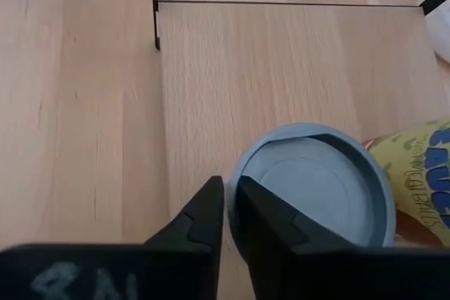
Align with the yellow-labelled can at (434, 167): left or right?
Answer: right
